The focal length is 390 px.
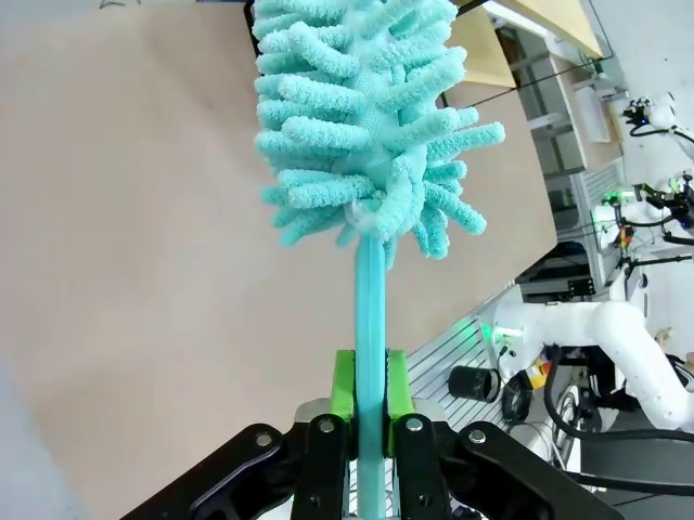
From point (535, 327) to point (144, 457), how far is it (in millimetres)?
916

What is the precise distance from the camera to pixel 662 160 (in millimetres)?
2554

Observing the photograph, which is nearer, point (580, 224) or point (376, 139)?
point (376, 139)

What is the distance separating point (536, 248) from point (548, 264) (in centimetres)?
173.3

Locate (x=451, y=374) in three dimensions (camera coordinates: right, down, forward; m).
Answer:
(0.242, 0.235, 0.938)

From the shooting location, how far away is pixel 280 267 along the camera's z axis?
19.65 inches

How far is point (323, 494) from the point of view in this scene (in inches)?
3.17

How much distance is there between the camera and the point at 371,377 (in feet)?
0.40

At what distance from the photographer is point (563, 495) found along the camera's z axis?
0.240ft

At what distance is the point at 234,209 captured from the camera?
0.46 metres

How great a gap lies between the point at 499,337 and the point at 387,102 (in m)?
1.00

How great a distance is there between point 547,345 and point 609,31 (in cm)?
336.2

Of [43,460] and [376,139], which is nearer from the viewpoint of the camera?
[376,139]

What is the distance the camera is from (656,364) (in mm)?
683

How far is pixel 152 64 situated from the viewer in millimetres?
393

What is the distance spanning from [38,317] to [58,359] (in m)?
0.05

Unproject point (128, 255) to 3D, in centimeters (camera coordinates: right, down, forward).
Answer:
(-24.7, -2.8, 38.0)

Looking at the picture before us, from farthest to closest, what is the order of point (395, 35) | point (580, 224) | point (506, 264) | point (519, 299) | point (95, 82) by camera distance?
point (580, 224)
point (519, 299)
point (506, 264)
point (95, 82)
point (395, 35)

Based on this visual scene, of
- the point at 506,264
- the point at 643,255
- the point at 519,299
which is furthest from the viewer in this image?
the point at 643,255

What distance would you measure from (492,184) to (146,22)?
0.75 meters

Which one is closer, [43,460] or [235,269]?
[43,460]

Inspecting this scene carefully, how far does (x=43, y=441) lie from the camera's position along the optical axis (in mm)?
296

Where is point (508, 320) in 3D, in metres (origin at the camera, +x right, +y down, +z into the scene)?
(0.414, 0.107, 1.000)
